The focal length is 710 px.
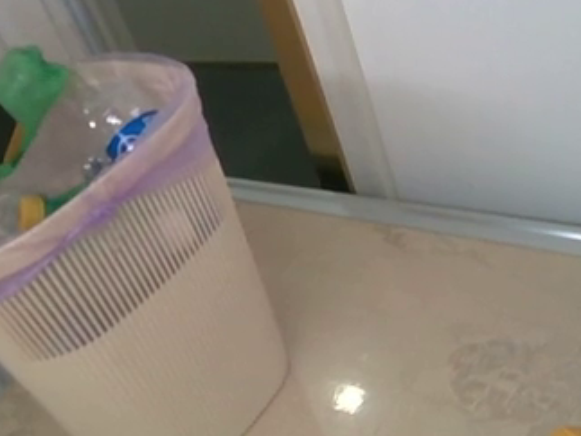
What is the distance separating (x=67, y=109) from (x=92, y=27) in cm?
29.9

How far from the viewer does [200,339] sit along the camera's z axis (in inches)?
21.67

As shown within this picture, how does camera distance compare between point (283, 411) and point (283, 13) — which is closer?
point (283, 411)

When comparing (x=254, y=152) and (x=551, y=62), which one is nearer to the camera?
(x=551, y=62)

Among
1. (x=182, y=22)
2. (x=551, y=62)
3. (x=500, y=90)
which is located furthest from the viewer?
(x=182, y=22)

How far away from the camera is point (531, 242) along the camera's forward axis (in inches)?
28.24

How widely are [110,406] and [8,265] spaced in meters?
0.157

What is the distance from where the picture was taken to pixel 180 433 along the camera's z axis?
1.873ft

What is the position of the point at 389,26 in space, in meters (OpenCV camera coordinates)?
(0.104, -0.204, 0.764)

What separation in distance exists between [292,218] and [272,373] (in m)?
0.262

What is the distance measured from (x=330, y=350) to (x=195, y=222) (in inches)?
9.11

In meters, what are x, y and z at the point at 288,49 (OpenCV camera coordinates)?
(-0.003, -0.205, 0.865)

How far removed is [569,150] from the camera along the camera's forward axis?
738mm

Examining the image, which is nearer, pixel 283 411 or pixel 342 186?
pixel 283 411

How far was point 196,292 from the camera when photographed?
538 mm

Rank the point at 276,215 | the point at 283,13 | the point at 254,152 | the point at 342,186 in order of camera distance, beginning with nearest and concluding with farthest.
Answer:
the point at 283,13
the point at 276,215
the point at 342,186
the point at 254,152

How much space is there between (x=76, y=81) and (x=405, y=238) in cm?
38.1

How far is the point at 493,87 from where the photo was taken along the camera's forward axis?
74.0 centimetres

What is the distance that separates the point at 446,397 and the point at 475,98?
0.319 metres

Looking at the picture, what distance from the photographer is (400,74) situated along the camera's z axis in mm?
800

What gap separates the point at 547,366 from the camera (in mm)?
605

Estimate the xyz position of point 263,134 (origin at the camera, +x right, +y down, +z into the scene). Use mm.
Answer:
(-101, -302, 2562)

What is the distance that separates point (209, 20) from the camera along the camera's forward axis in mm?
2815
